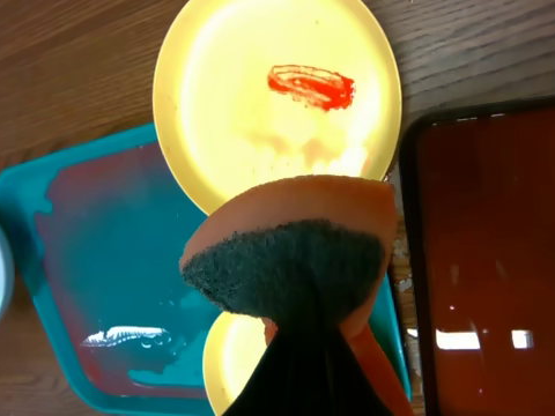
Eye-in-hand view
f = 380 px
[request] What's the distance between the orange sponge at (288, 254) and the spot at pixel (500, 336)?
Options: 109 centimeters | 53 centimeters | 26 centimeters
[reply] 26 centimeters
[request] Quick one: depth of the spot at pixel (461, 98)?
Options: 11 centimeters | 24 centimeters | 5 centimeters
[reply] 24 centimeters
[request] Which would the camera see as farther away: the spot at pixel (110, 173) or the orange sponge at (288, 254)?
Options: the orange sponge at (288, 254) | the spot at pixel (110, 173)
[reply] the spot at pixel (110, 173)
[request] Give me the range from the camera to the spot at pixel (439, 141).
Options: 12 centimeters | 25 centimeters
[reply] 25 centimeters
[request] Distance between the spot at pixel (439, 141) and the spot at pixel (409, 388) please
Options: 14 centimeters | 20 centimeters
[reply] 20 centimeters
